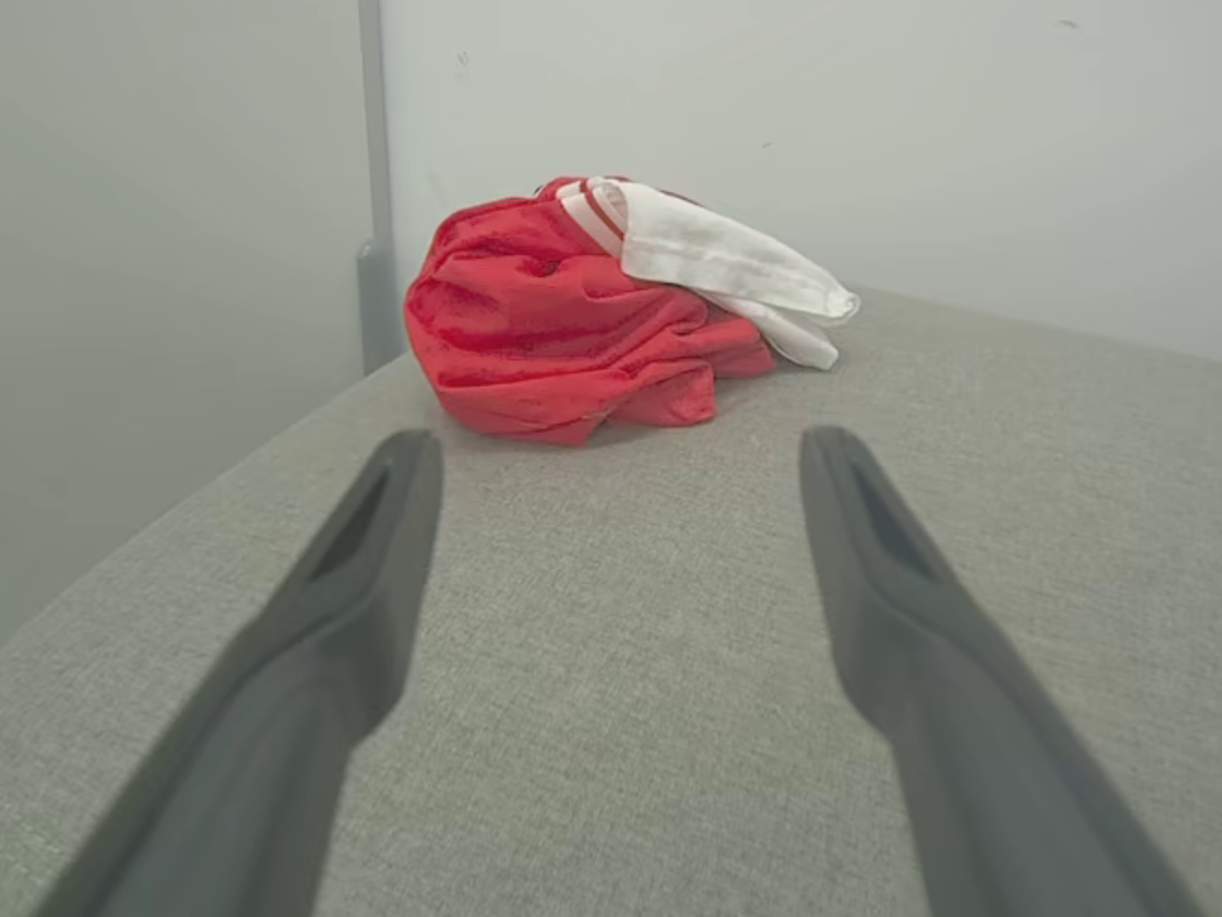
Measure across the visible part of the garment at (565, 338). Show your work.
Physical span: about 13.0 cm
Opposite edges: (437, 233), (672, 425)
Span in pixels = sqrt((672 - 437)^2 + (425 - 233)^2) = 303 px
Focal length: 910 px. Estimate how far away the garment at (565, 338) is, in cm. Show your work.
Distance from the camera = focal length * physical span / span in pixels = 910 * 13.0 / 303 = 39.0 cm
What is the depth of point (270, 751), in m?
0.066
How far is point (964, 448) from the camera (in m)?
0.382
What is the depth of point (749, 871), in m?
0.227
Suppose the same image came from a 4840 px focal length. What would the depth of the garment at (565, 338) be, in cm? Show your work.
Distance from the camera = focal length * physical span / span in pixels = 4840 * 13.0 / 303 = 207.7 cm
